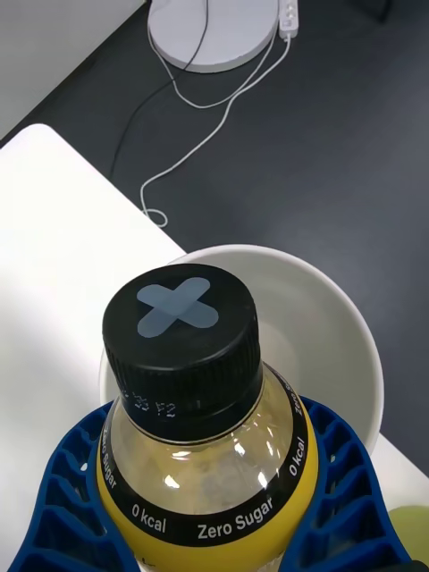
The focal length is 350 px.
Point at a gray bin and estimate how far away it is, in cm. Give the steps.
Position in the image: (349, 313)
Opposite edges: (223, 245), (383, 405)
Span in the image = √((383 - 223)² + (405 - 245)²) = 226 px
Real span ≈ 16.4 cm
Distance from the camera = focal length × real span / span in the image = 350 × 16.4 / 226 = 25.4 cm
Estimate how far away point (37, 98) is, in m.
1.566
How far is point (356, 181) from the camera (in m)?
1.315
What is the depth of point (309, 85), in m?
1.443
